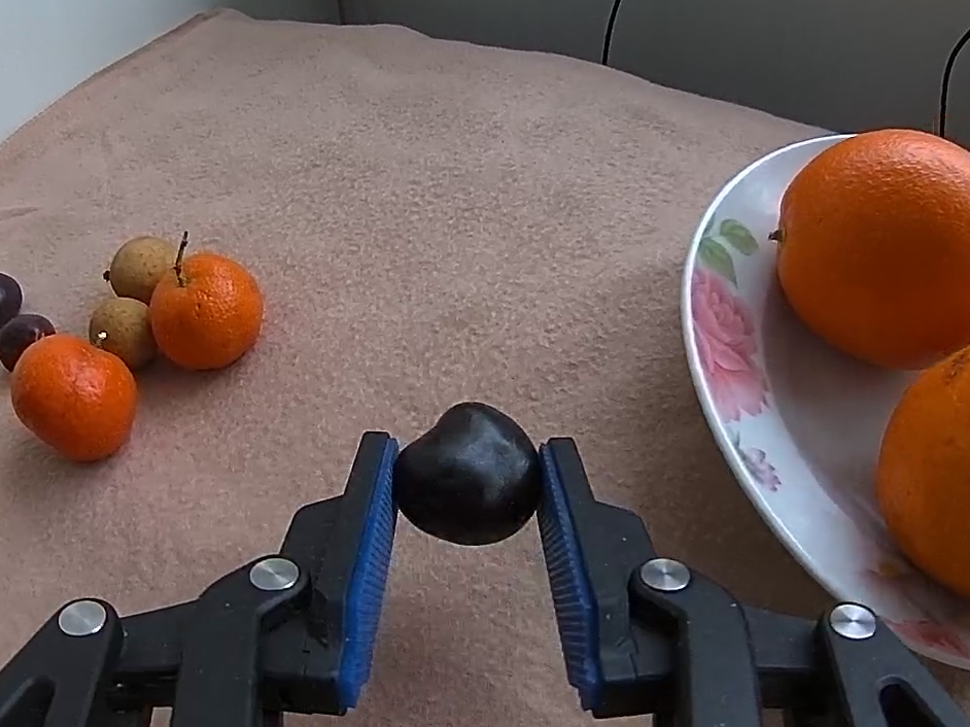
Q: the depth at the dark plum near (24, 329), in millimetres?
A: Approximately 190 millimetres
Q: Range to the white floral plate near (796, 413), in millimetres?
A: Approximately 144 millimetres
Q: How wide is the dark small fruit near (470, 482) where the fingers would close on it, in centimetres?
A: Approximately 2.7 centimetres
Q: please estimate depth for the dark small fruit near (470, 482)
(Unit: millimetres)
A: Approximately 109 millimetres
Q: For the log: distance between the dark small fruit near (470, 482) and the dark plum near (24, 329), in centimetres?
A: Approximately 18.0 centimetres
